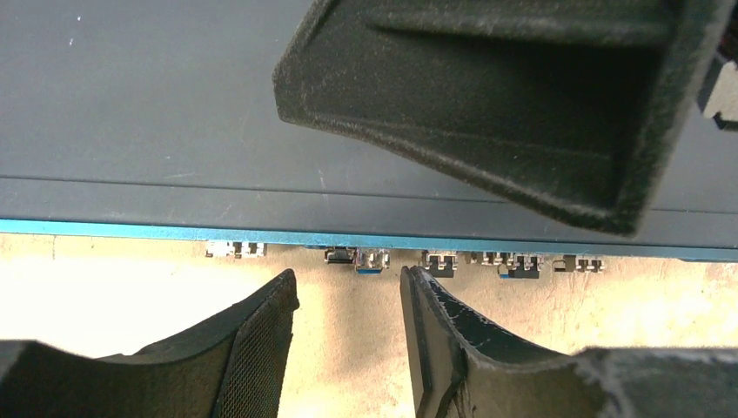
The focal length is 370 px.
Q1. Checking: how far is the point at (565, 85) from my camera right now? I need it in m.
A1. Somewhere near 0.056 metres.

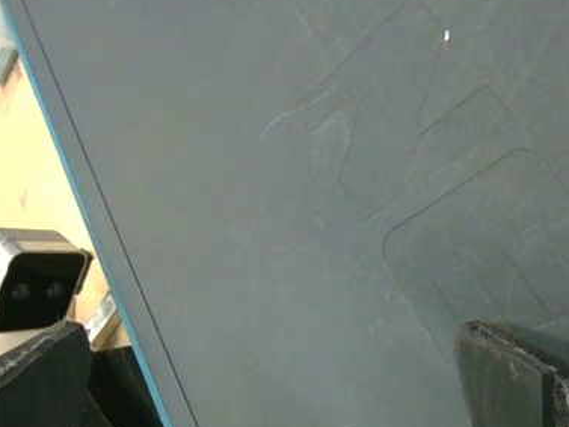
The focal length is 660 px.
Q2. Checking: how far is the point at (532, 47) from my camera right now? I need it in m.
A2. Somewhere near 0.141 metres.

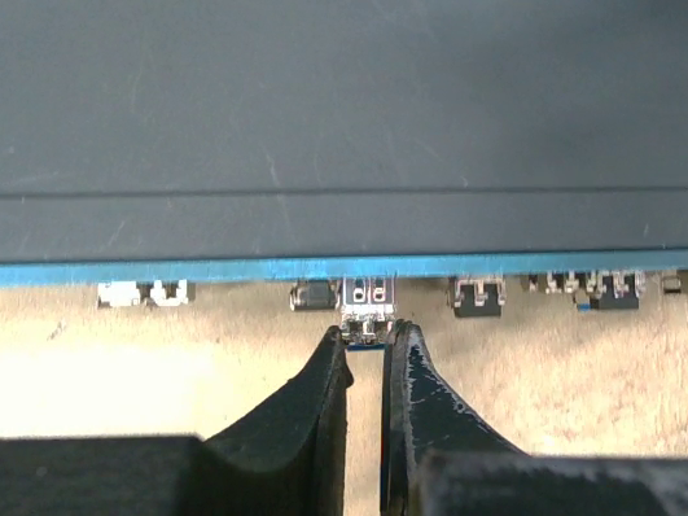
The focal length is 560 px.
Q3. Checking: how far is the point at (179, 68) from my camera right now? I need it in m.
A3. Somewhere near 0.141 metres.

